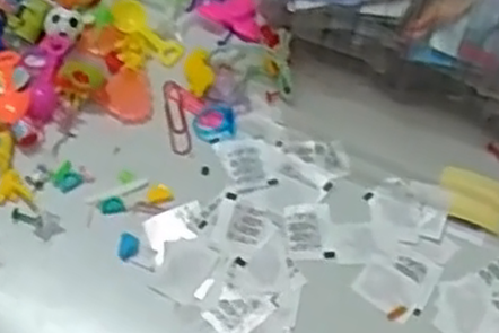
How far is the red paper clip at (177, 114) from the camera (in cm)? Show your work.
Edge pixels: (172, 81), (181, 155)
Real span ≈ 4.1 cm
Apparent span = √((181 − 172)² + (155 − 81)²) = 75 px
Focal length ≈ 830 px
Depth = focal length × real span / apparent span = 830 × 4.1 / 75 = 45.4 cm
